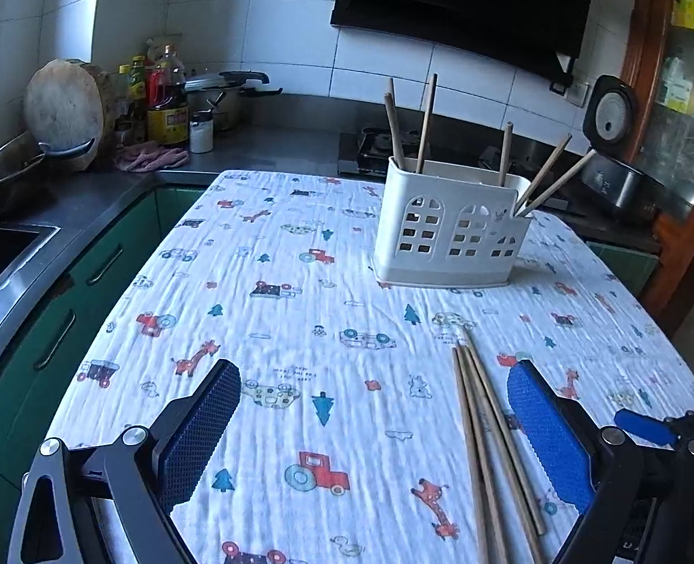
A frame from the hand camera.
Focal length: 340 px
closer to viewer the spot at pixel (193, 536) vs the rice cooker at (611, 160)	The spot at pixel (193, 536)
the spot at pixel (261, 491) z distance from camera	20.5 cm
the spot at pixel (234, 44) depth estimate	94.2 cm
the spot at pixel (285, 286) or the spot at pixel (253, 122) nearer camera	The spot at pixel (285, 286)
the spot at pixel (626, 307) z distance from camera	44.2 cm
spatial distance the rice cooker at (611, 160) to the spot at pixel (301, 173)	99.9 cm
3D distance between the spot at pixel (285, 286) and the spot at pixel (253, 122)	93.5 cm
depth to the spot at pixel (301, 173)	73.5 cm
